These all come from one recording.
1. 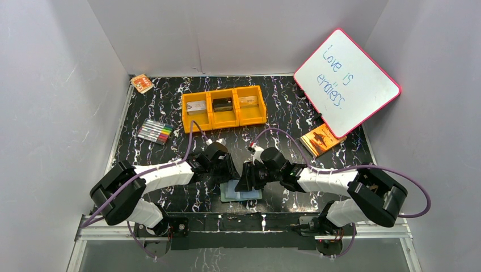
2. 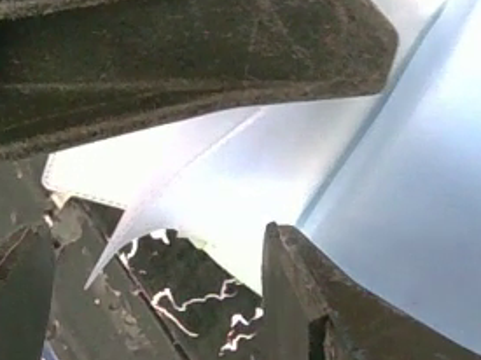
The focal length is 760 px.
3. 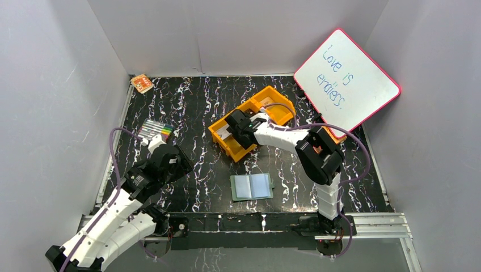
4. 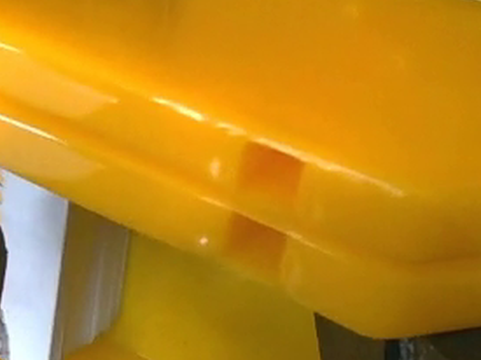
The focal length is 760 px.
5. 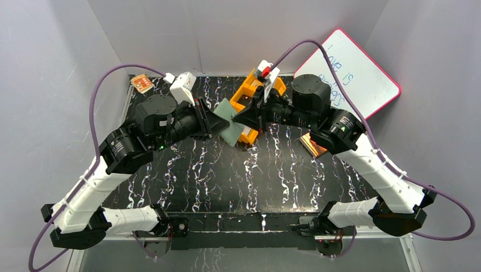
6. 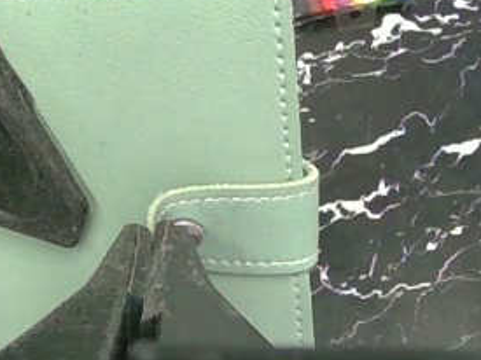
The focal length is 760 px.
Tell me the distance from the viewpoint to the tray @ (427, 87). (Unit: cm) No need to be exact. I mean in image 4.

10

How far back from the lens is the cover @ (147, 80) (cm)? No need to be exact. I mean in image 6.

14

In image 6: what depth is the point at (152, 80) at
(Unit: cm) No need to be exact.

14

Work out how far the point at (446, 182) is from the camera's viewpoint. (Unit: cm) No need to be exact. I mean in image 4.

8

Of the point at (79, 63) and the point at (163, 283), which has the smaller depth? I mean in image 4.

point at (79, 63)

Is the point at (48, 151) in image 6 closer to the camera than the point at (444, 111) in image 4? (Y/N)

N

